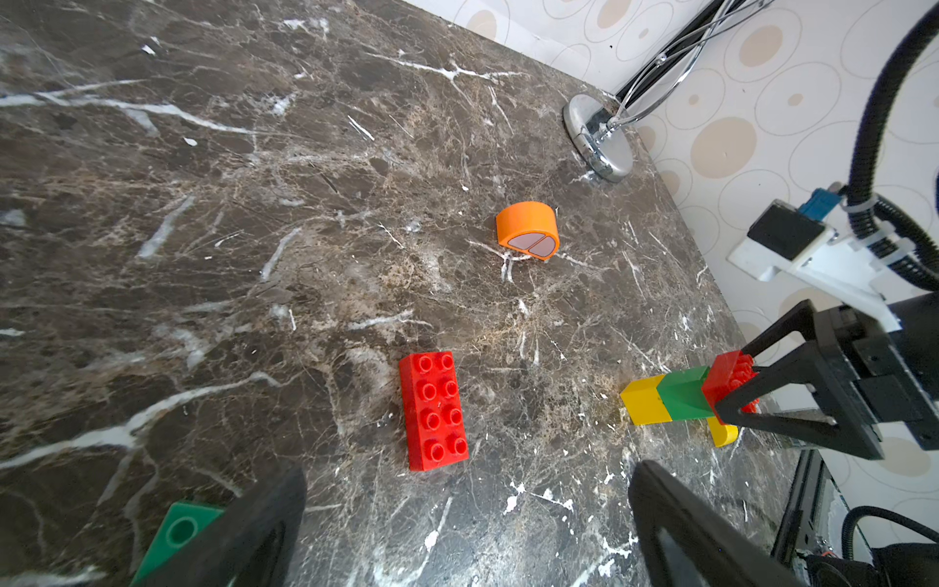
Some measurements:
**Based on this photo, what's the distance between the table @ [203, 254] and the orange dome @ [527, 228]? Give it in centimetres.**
~23.9 centimetres

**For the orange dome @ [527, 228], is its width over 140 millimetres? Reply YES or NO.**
NO

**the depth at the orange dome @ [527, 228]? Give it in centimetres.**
~30.3 centimetres

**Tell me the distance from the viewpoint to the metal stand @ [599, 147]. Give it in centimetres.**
~49.6 centimetres

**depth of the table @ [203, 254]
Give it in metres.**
~0.180 metres

